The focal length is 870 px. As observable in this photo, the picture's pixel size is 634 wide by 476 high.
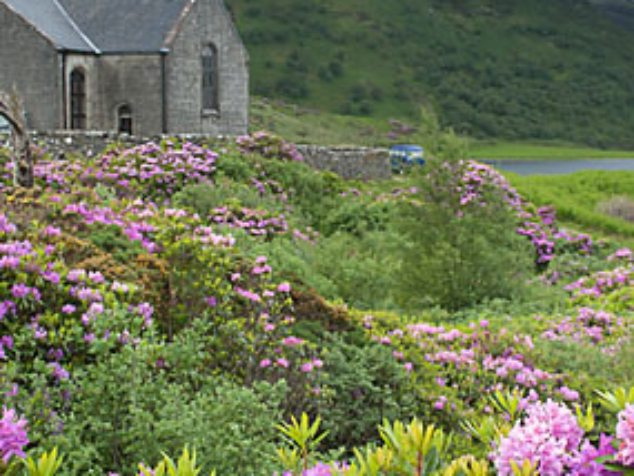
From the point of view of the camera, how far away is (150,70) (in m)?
36.8

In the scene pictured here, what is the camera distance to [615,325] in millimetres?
10237

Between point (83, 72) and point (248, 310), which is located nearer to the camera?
point (248, 310)

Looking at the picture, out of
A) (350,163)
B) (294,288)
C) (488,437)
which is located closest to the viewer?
(488,437)

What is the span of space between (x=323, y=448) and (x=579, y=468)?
13.1 ft

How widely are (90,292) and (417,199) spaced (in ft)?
34.1

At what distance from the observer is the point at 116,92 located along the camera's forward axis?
122 ft

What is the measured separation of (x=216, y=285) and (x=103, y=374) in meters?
2.09

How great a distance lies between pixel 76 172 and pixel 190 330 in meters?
11.0

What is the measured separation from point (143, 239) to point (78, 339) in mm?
2675

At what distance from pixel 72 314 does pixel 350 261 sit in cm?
825

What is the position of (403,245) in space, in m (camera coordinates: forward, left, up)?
(14.80, -1.49, -0.13)

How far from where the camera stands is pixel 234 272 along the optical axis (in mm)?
6704

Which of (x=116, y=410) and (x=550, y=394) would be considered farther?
(x=550, y=394)

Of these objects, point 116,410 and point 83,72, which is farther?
point 83,72

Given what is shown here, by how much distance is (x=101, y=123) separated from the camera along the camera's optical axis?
37.4 m

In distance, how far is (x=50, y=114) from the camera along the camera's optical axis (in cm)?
3522

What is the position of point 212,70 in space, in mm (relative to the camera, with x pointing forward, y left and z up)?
(39645, 4685, 7611)

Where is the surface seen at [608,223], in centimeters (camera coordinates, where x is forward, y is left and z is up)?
(2436, -833, 41)

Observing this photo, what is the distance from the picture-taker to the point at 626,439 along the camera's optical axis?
7.03 ft

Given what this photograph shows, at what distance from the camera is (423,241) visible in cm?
1365

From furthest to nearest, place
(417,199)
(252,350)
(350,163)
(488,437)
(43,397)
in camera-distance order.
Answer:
(350,163)
(417,199)
(252,350)
(43,397)
(488,437)

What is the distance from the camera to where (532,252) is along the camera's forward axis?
1787cm
